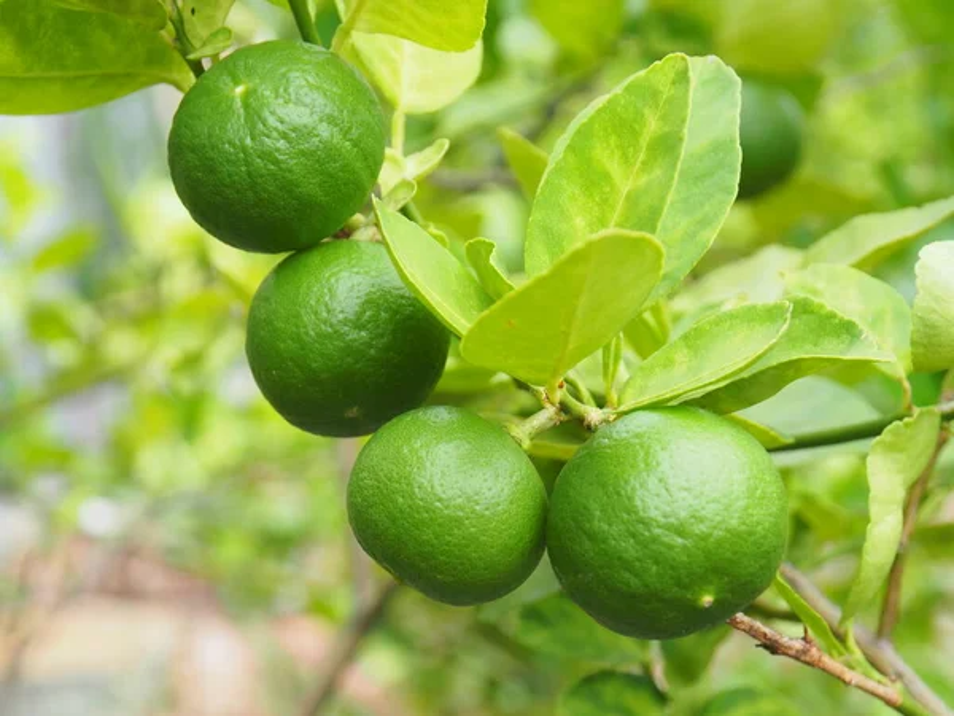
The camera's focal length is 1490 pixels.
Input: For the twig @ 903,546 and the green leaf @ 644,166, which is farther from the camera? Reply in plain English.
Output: Measured from the camera, the farther of the twig @ 903,546 and the green leaf @ 644,166 is the twig.
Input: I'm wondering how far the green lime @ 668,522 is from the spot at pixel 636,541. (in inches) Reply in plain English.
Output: Between the spot at pixel 636,541 and the green lime @ 668,522, the distance is 0.3 in.
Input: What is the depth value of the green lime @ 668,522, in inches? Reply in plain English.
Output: Relative to the camera, the green lime @ 668,522 sits at a depth of 10.6 in.
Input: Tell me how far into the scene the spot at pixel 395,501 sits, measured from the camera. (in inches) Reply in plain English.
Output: The distance between the lens and the spot at pixel 395,501 is 10.8 in.
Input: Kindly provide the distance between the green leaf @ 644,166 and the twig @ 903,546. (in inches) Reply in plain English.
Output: Measured point to point, the green leaf @ 644,166 and the twig @ 903,546 are 5.0 in apart.
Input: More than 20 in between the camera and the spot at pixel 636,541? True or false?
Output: false
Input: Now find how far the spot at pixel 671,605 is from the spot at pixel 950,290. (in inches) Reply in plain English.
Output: The estimated distance from the spot at pixel 671,605 to the spot at pixel 950,290 is 3.6 in.
